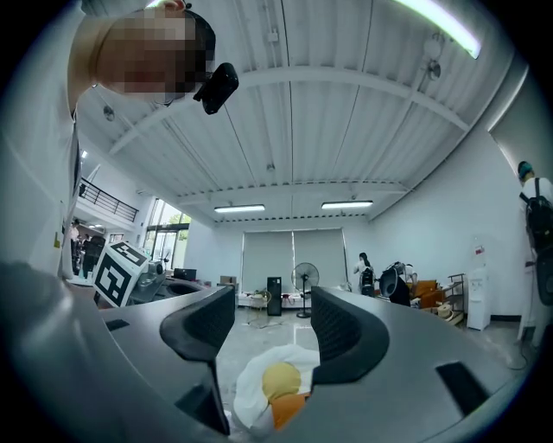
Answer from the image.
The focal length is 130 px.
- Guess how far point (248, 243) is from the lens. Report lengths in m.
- approximately 4.33 meters
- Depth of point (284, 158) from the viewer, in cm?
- approximately 192 centimeters
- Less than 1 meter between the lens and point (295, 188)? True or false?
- false
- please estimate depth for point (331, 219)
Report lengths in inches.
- approximately 165 inches
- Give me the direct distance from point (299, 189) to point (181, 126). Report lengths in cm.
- approximately 217 centimeters
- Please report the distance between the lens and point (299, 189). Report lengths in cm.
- approximately 250 centimeters
